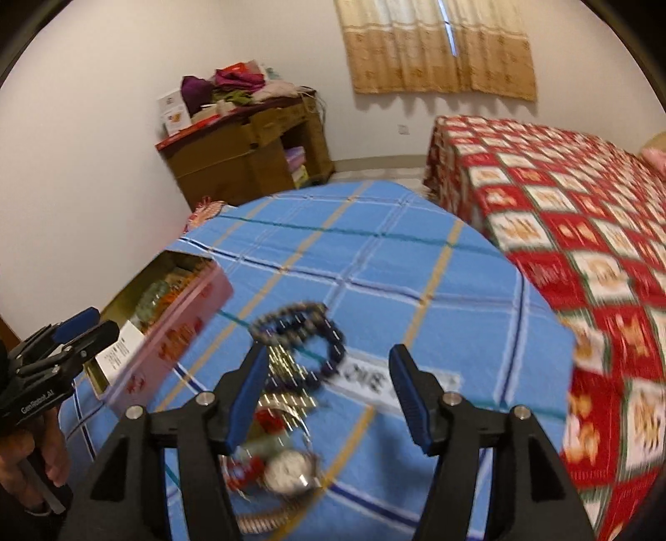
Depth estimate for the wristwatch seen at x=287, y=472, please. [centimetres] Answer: 11.9
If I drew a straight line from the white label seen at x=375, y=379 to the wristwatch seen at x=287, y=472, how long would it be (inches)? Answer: 3.4
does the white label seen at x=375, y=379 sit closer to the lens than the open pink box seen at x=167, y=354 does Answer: Yep.
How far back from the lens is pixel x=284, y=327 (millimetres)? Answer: 213
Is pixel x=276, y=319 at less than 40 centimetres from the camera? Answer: Yep.
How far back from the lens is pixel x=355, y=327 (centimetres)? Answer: 20.2
